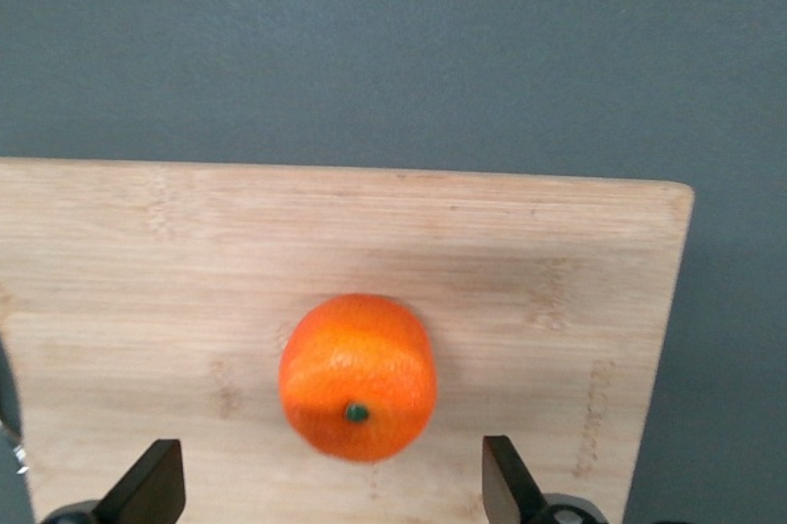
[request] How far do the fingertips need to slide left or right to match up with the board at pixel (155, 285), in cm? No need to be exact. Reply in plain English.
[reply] The left/right displacement of the board at pixel (155, 285) relative to the tool tip is 9 centimeters to the left.
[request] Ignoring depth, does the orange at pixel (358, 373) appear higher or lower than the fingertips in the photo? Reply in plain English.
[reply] The orange at pixel (358, 373) is higher in the photo.
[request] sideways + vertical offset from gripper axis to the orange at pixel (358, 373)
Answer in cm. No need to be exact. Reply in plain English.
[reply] The alignment correction needed for the orange at pixel (358, 373) in gripper coordinates is 1 centimeter to the right and 2 centimeters up.
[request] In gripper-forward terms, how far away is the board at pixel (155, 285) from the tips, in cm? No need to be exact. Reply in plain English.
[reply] The remaining forward travel before the fingers are even with the board at pixel (155, 285) is 9 centimeters.
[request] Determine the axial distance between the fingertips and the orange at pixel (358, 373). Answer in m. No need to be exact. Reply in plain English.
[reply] The axial distance from the jaws to the orange at pixel (358, 373) is 0.03 meters.
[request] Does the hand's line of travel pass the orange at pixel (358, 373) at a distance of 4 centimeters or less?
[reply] yep
